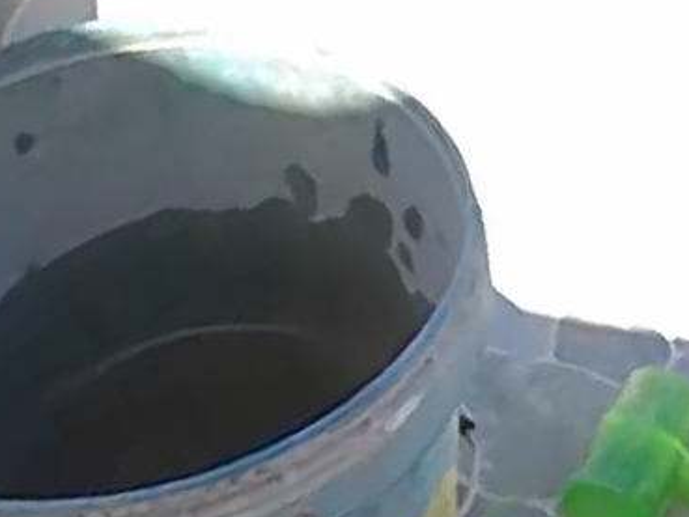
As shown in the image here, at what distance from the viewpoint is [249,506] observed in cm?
47.6

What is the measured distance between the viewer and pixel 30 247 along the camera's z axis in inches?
28.99

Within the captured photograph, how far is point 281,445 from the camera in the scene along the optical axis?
1.547 ft

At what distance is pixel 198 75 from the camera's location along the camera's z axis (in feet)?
2.263
